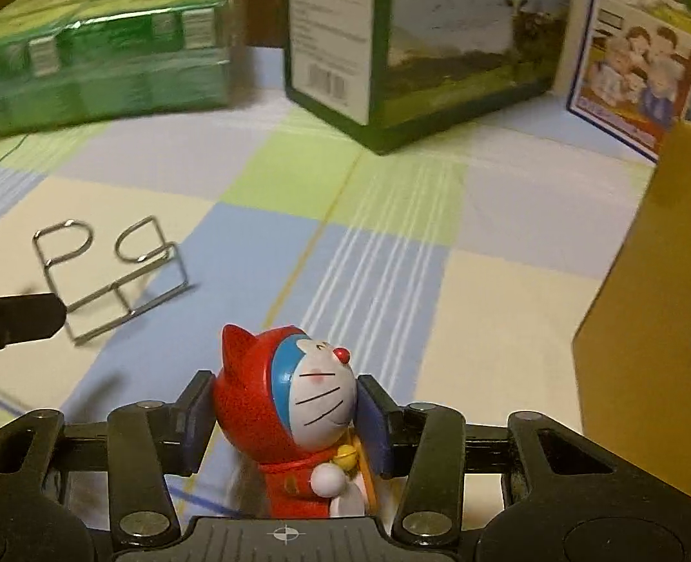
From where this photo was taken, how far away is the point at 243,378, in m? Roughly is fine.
0.12 meters.

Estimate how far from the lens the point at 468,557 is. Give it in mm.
54 millimeters.

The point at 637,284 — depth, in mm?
167 millimeters.

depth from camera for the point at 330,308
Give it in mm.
241 millimeters.

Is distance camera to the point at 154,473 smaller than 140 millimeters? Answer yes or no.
Yes.

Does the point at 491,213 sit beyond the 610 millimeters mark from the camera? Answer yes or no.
No.

